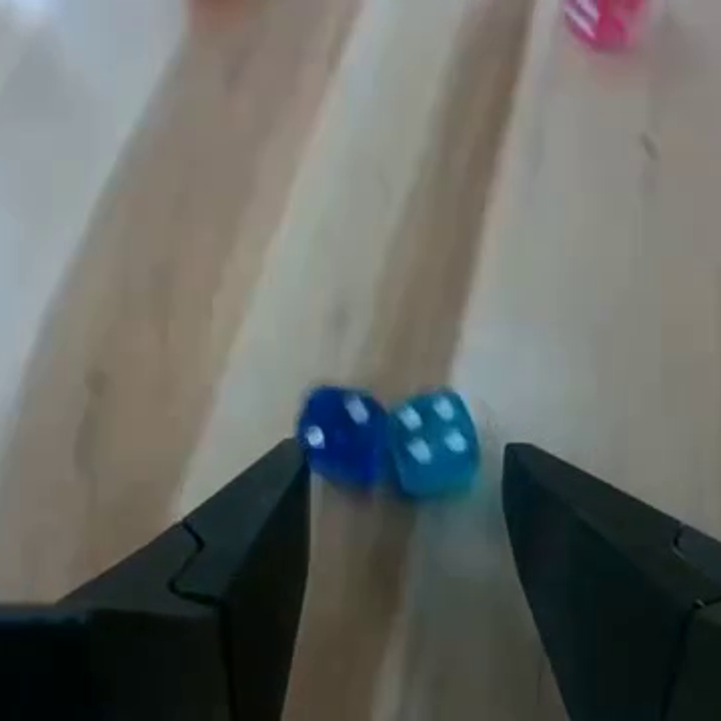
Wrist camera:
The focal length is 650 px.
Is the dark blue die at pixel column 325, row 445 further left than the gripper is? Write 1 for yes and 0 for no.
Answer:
1
